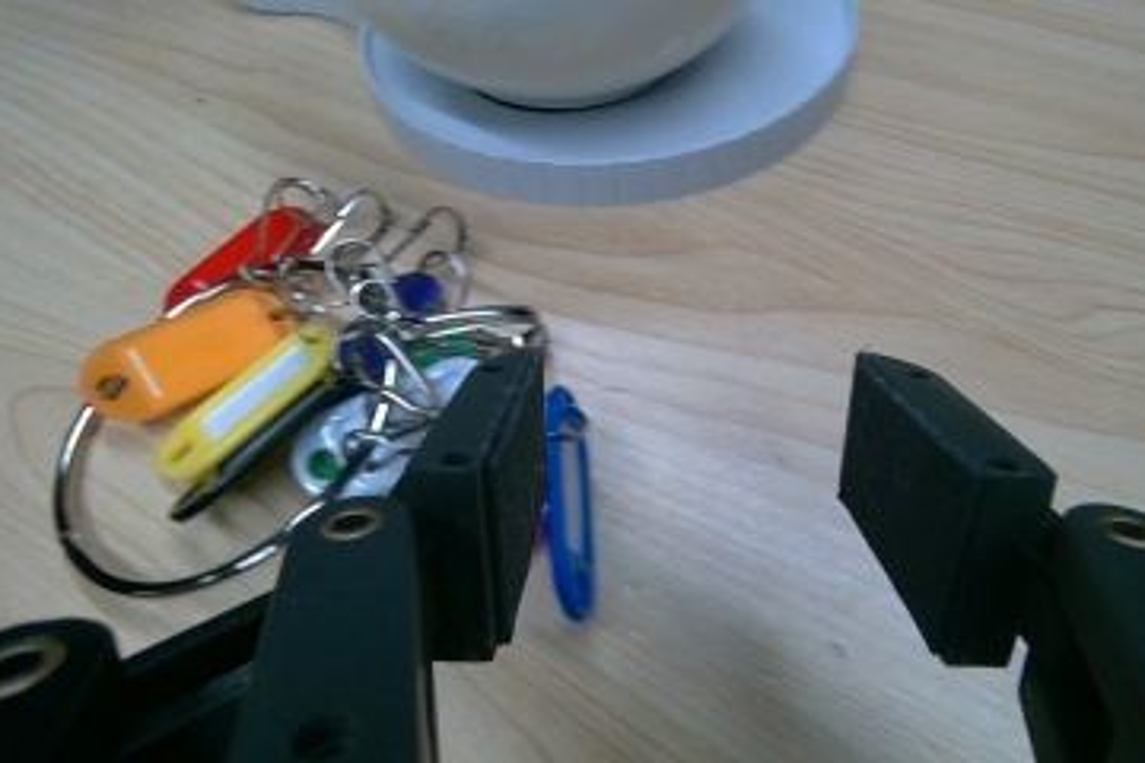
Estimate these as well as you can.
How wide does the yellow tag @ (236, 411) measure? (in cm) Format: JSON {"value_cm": 1.2}
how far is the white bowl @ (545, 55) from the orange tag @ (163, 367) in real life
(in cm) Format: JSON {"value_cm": 11.6}
